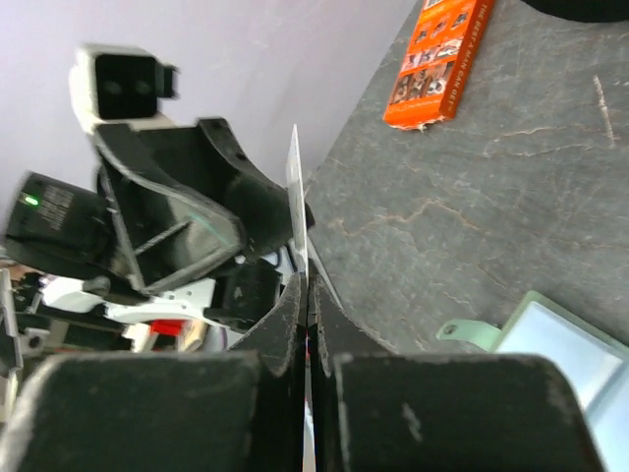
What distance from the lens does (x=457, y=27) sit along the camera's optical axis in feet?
1.40

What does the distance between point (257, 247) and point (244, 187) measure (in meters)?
0.04

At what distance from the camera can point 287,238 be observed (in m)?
0.21

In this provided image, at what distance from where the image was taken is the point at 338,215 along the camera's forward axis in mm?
568

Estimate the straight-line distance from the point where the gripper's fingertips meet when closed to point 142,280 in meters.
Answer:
0.10

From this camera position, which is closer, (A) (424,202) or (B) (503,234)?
(B) (503,234)

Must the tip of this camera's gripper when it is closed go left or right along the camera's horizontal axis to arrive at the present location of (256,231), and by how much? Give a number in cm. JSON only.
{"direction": "left", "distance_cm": 3.1}

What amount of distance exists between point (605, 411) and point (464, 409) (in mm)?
271

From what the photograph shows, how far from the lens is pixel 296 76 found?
647 mm

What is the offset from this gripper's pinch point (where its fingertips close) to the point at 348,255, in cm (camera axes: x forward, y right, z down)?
(36.8, 5.0, 0.6)

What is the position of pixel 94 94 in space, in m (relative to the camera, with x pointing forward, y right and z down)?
(0.232, -0.133, -0.087)

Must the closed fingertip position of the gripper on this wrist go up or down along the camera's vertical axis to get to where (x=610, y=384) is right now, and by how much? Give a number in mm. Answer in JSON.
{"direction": "down", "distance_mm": 71}

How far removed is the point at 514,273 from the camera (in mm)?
312

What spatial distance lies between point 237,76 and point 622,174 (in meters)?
0.54

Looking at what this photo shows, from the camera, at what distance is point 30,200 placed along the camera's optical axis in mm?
254

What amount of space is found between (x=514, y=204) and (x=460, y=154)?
0.09 meters

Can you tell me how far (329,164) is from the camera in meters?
0.64

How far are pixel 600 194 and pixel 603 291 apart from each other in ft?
0.23

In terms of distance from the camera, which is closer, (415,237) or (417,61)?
(415,237)

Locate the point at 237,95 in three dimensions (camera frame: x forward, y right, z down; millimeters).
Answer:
(641, -126, -236)

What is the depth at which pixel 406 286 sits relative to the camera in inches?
16.13

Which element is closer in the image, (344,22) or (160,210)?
(160,210)

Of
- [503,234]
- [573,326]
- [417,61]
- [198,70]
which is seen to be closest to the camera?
[573,326]

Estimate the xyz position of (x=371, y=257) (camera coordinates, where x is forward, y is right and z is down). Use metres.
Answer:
(0.477, 0.072, 0.024)

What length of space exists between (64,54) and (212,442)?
0.68 m

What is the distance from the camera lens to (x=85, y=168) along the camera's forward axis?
0.64 metres

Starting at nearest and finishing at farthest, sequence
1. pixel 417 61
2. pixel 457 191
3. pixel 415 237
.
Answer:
pixel 457 191 < pixel 415 237 < pixel 417 61
